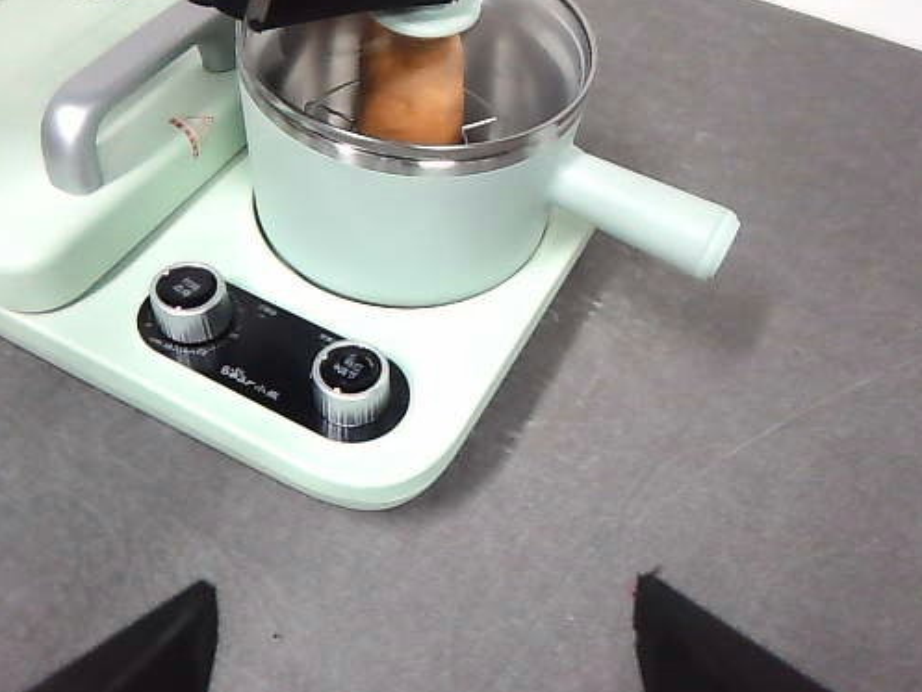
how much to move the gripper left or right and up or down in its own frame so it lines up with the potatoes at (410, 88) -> 0.6cm to the left, 6.9cm up.
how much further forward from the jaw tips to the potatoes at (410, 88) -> 28.2cm.
